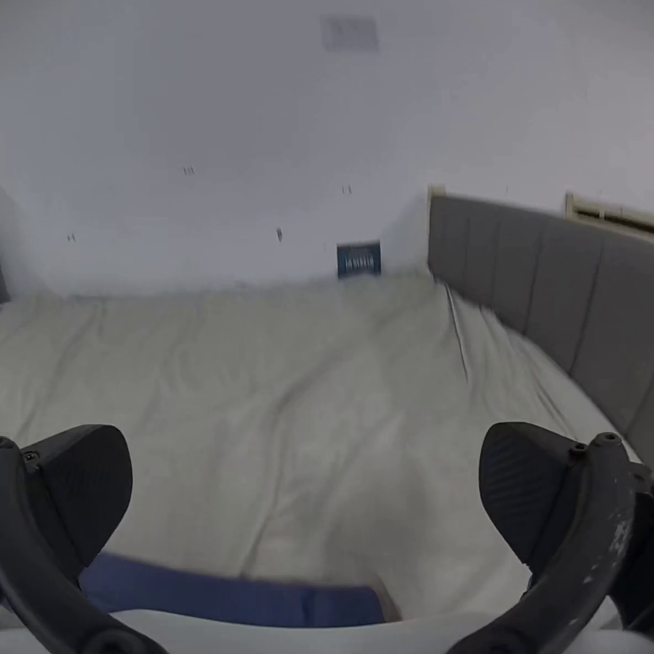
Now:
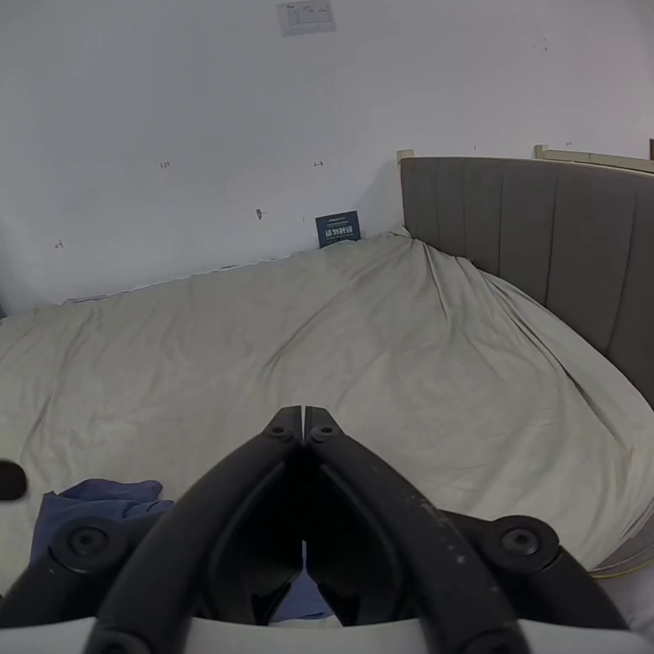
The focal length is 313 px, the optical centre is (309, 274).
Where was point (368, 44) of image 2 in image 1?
[411, 72]
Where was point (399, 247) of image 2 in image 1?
[421, 288]
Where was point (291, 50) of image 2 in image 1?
[331, 69]
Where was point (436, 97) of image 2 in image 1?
[474, 134]
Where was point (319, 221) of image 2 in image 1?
[340, 249]
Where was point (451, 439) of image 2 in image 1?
[459, 517]
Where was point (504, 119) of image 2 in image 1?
[539, 163]
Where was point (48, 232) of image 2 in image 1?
[61, 223]
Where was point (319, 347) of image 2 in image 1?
[329, 396]
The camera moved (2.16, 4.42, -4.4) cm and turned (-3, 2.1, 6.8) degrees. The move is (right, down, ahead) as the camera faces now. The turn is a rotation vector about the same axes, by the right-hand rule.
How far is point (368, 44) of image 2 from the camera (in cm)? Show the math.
In image 1: (411, 72)
Lens distortion: too large to triangulate
Depth: about 104.8 cm
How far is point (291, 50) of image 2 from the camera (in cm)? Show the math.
In image 1: (331, 69)
Lens distortion: too large to triangulate
Depth: about 103.0 cm
